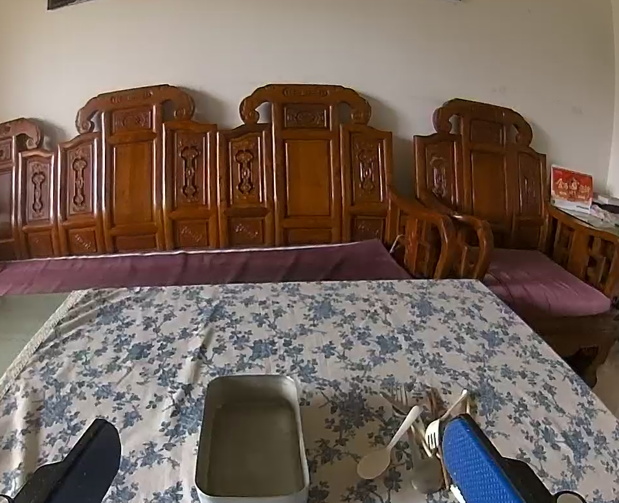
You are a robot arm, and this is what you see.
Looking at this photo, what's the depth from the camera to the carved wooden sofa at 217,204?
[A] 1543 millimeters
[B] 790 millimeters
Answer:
A
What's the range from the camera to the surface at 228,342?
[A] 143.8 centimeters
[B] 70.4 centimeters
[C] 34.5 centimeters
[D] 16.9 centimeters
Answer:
B
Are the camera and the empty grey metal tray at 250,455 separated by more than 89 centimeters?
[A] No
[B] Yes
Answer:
A
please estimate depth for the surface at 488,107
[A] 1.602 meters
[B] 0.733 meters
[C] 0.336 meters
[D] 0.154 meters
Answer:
A
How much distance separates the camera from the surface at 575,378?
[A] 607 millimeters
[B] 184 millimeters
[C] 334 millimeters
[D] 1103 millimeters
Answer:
A
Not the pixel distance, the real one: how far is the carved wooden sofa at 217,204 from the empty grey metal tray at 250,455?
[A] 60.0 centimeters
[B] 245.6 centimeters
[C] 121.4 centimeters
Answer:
C
